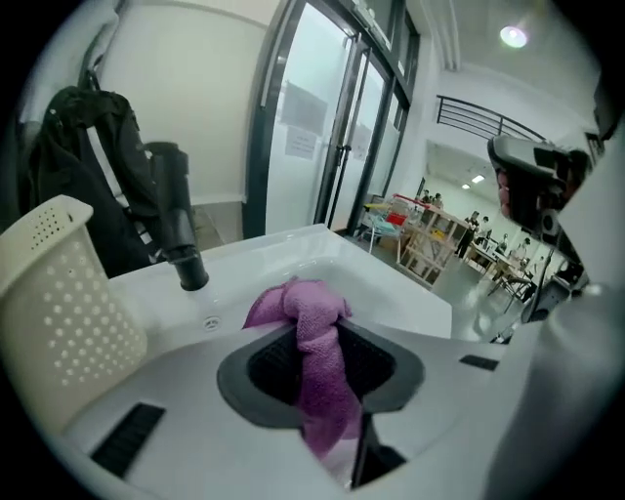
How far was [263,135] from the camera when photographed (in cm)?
77.2

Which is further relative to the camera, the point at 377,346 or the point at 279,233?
the point at 279,233

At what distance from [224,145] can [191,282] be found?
36.08 inches

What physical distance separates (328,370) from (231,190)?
42.82 inches

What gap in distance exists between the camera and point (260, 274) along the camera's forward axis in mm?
242

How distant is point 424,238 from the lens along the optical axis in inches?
64.24

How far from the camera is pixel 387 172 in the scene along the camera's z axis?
242.2 centimetres

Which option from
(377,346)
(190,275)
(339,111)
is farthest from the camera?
(339,111)

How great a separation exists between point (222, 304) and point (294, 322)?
0.155m

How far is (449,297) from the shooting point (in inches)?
64.55

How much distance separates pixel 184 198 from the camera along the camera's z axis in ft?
0.436

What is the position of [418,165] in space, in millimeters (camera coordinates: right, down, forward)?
(2415, -1931, 2777)

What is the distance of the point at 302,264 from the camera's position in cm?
29.0

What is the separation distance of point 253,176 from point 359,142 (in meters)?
1.351

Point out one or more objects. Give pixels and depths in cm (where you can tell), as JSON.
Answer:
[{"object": "purple towel", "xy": [318, 341], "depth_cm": 8.6}, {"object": "basket", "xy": [58, 312]}, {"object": "sink", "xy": [410, 294], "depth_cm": 26.5}]

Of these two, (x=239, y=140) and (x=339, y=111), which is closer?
(x=239, y=140)

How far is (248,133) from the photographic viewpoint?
72.8cm

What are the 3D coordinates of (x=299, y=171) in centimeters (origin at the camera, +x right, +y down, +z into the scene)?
(-13.6, -65.1, 116.9)
